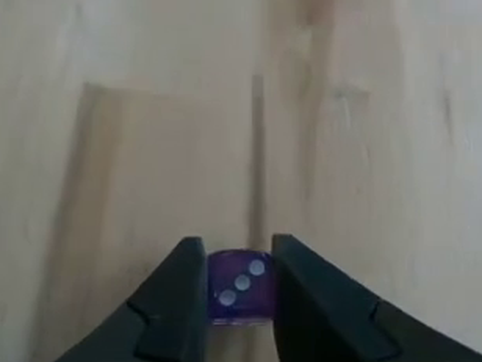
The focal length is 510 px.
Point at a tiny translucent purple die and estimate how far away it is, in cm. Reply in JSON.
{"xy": [241, 268], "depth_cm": 10.2}
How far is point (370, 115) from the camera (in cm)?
13.8
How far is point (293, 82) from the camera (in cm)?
13.8
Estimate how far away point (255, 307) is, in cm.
9.9
